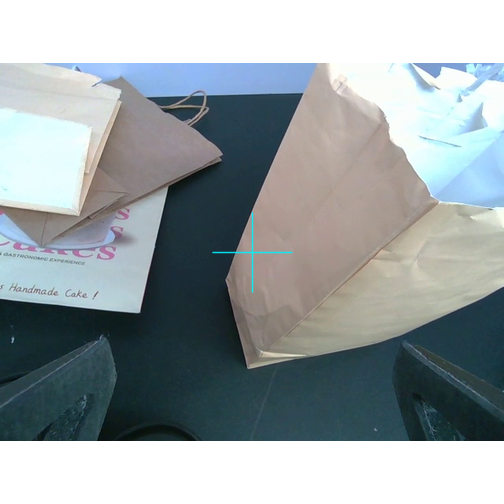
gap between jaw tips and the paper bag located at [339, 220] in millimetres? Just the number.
105
